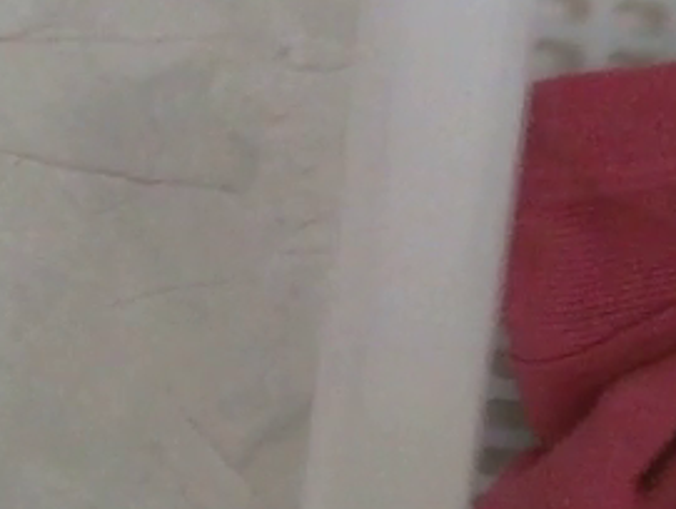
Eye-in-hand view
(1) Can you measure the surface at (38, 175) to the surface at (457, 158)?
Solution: approximately 7.3 centimeters
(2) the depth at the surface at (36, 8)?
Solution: approximately 16.4 centimeters
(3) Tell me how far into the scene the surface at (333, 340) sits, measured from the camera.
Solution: approximately 17.8 centimeters
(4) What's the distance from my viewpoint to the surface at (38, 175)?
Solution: approximately 16.7 centimeters
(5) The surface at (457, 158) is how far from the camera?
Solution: approximately 17.6 centimeters
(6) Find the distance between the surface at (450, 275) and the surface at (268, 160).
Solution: approximately 3.9 centimeters
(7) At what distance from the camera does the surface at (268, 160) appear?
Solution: approximately 17.3 centimeters
